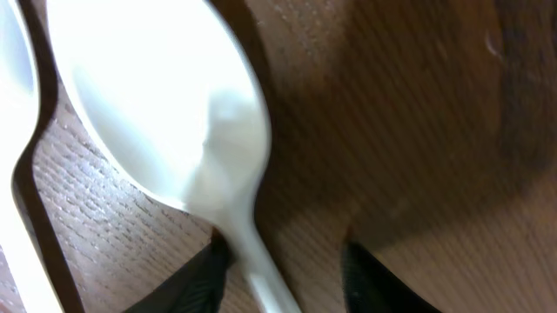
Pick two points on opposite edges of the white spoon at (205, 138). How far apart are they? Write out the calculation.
Real span ~ 4.4 cm
Endpoints: (129, 179), (265, 108)
Apparent span = sqrt((265 - 129)**2 + (179 - 108)**2) = 153 px
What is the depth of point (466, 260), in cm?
10.4
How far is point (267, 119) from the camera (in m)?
0.076
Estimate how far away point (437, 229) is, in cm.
9.7
